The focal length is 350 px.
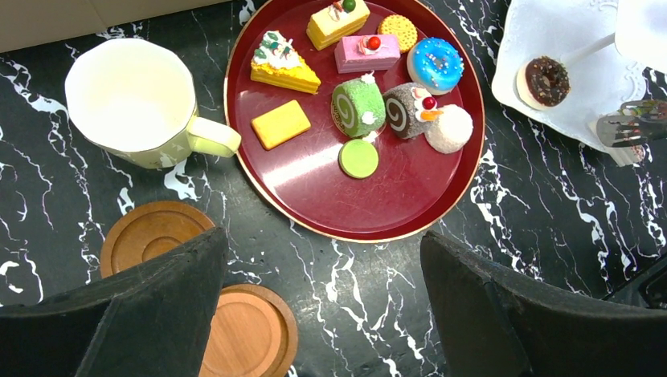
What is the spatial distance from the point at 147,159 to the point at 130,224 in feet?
0.282

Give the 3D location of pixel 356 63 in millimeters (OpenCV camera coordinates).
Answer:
(25, -137, 382)

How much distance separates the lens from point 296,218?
0.351m

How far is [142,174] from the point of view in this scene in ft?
1.104

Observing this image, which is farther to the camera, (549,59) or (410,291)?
(549,59)

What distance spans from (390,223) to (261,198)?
147mm

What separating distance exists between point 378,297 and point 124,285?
0.334 m

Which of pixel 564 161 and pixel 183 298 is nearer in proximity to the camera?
pixel 183 298

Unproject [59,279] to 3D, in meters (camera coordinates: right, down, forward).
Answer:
(-0.249, 0.083, 0.307)

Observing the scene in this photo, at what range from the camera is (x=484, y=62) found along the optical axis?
46.6 centimetres

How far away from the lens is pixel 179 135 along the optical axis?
24.8 centimetres

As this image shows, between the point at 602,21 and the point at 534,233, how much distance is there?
1.122ft

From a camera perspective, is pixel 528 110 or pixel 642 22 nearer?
pixel 642 22

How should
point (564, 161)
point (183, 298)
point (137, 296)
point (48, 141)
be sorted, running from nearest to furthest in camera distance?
point (137, 296) → point (183, 298) → point (48, 141) → point (564, 161)

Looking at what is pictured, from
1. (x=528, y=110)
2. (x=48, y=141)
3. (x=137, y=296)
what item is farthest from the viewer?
(x=528, y=110)

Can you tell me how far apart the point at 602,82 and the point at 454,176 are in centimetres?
28.2

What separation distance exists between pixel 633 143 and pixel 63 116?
2.075 ft

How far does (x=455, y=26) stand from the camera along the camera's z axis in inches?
18.11

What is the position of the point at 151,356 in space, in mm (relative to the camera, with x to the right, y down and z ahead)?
(-45, 42, 84)

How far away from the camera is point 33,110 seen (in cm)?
31.7

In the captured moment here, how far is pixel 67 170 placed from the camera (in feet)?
1.047

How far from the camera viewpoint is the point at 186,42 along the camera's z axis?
364 millimetres

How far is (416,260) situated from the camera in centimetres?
40.4
